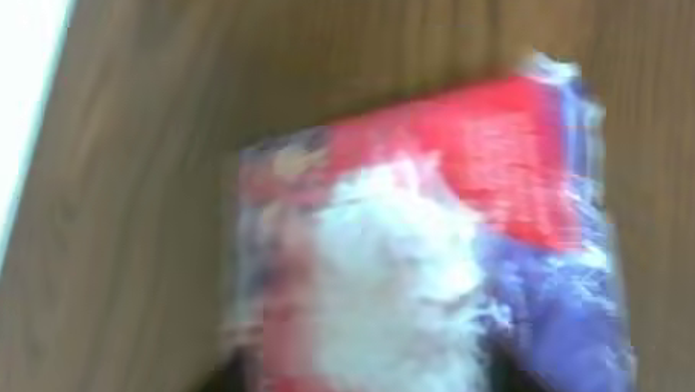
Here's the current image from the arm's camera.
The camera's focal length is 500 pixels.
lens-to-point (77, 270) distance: 297 mm.
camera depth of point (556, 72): 203 mm.
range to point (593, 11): 203 mm.
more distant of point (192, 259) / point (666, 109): Point (192, 259).
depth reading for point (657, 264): 174 mm.
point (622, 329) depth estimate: 173 mm.
